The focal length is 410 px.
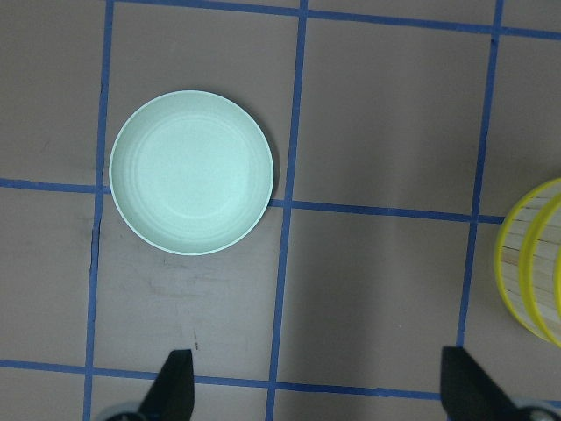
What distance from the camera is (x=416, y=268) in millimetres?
530

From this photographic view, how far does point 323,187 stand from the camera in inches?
20.58

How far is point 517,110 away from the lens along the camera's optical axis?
519mm

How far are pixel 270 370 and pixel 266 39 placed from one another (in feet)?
1.405

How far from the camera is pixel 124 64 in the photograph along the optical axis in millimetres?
512

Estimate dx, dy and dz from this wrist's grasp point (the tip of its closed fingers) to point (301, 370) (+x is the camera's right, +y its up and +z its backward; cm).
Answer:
(1.2, -15.5, -37.7)

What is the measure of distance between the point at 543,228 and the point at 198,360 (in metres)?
0.448

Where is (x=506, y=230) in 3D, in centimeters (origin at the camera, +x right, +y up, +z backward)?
(28.1, -2.6, -51.3)

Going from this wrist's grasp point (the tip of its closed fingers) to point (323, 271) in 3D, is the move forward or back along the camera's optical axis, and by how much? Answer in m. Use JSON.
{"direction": "forward", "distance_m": 0.369}

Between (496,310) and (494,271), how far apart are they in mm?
52

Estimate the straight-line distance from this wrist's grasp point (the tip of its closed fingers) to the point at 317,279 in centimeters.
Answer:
37.2

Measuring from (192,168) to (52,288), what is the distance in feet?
0.796

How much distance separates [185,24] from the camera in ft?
1.674

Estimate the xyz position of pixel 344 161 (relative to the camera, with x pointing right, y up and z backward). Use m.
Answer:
(0.077, 0.062, -0.521)

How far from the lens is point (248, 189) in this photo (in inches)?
20.34

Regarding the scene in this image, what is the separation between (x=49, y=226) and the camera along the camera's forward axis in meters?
0.524

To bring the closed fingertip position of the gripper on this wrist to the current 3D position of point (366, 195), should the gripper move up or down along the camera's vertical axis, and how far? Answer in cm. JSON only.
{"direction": "up", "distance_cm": 7.7}

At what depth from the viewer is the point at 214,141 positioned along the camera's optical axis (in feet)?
1.687

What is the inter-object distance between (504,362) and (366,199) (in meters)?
0.286

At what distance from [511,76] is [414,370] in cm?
40.2

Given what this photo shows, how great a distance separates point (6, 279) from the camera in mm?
528

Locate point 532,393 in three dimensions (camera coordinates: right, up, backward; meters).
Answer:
(0.332, -0.246, -0.540)
